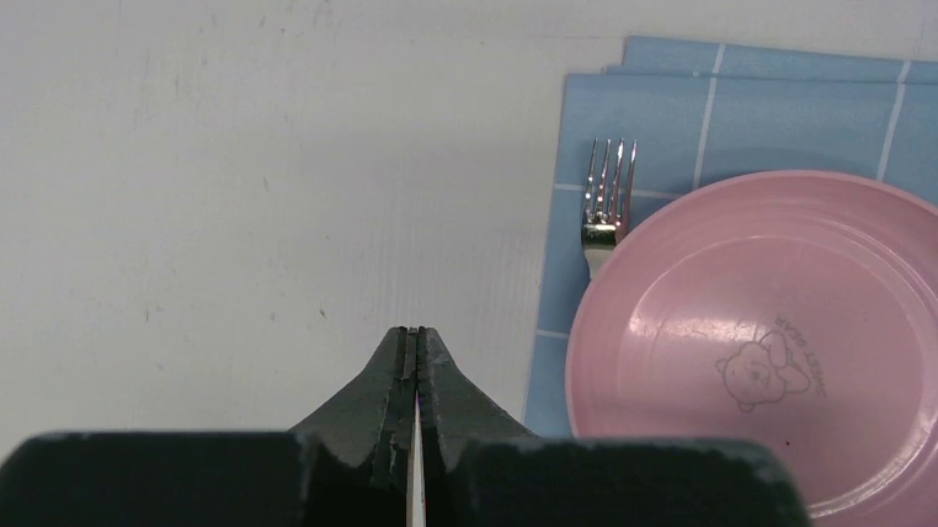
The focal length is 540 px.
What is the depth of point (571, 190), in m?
0.295
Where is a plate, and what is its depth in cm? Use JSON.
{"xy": [755, 329], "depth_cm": 26.7}
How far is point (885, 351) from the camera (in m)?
0.254
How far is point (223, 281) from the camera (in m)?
0.355
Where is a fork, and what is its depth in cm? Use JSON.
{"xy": [606, 197], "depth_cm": 28.9}
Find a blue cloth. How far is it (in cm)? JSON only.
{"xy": [779, 108], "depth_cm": 26.5}
